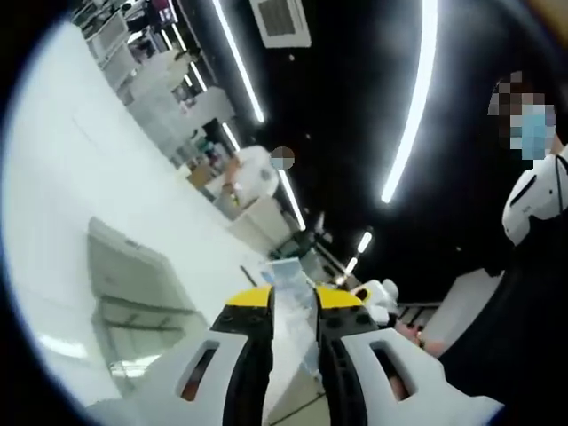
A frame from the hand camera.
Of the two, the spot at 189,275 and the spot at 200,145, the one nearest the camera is the spot at 189,275.
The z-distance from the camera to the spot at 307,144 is 3.94 m.
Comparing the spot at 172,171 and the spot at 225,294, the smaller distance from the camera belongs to the spot at 225,294.
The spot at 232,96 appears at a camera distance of 4.40 m.
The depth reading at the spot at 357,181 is 3.55 m.
